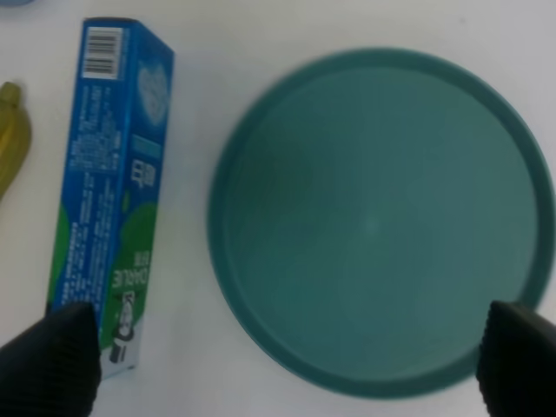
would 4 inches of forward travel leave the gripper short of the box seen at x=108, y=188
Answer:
Yep
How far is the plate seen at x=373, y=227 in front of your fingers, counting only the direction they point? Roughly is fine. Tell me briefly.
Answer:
9 inches forward.
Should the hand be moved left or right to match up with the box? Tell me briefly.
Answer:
Looks like left.
